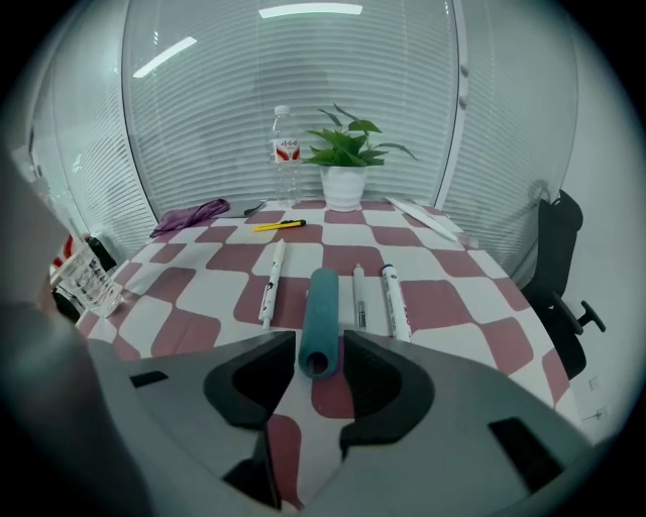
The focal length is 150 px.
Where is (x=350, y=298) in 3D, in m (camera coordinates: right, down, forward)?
(0.031, 0.045, 0.158)

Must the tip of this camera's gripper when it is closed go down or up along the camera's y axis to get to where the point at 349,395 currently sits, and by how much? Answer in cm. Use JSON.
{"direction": "down", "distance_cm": 5.1}

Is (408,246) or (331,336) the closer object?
(331,336)

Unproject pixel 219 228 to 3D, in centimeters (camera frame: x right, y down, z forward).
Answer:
(-22.3, -6.0, 29.5)

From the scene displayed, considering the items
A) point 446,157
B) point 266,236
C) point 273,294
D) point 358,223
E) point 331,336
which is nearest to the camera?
point 331,336

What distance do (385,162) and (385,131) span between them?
0.282 feet

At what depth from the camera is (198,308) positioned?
14.4 cm

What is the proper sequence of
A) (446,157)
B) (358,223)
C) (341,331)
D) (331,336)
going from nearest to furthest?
1. (331,336)
2. (341,331)
3. (358,223)
4. (446,157)

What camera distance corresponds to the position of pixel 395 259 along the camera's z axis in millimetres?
206

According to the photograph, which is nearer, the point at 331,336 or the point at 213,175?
the point at 331,336

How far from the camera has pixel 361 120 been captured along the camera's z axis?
0.247 meters

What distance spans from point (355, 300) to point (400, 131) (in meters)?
0.467

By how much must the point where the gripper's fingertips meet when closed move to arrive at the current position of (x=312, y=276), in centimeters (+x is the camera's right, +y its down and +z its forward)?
(-0.3, -3.1, 5.8)

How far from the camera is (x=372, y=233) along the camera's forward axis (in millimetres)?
260

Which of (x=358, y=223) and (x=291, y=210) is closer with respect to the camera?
(x=358, y=223)

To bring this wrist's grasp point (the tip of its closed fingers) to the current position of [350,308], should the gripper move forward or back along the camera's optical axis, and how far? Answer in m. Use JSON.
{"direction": "forward", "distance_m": 0.043}

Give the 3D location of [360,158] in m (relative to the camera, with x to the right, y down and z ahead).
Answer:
(0.078, -0.196, 0.269)

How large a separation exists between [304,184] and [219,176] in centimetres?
27.9

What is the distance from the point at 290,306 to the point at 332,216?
0.725ft

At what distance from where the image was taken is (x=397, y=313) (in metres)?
0.126

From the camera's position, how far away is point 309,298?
0.139m

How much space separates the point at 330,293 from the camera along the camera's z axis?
0.142 m

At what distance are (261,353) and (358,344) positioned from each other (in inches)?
2.03

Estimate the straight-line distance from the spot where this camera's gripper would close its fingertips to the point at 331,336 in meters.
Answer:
0.017

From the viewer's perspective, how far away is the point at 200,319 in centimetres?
13.4

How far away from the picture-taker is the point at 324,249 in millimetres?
226

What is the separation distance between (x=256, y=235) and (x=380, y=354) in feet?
0.865
